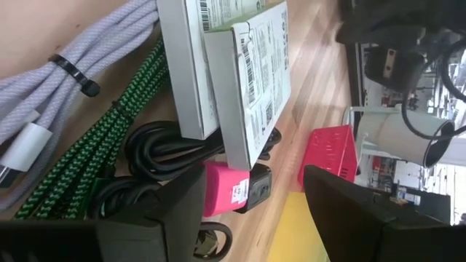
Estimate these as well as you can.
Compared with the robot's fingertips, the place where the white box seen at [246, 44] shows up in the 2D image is higher.
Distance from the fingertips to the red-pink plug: 5 cm.
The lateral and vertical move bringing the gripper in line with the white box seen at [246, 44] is 0 cm to the left and 6 cm up.
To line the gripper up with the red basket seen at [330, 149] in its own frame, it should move 13 cm to the right and 9 cm down.
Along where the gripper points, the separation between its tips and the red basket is 22 cm.
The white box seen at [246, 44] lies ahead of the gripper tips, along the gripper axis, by 3 cm.
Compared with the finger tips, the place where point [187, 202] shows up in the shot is lower.
